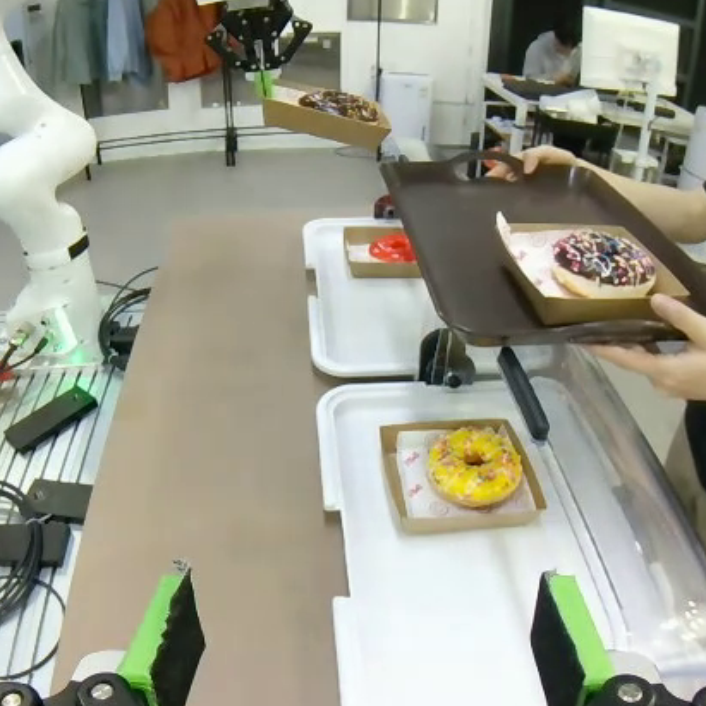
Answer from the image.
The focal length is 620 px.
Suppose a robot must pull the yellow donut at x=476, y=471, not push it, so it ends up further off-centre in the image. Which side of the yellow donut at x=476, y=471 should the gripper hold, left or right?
right

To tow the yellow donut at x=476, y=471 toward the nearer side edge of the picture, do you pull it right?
yes

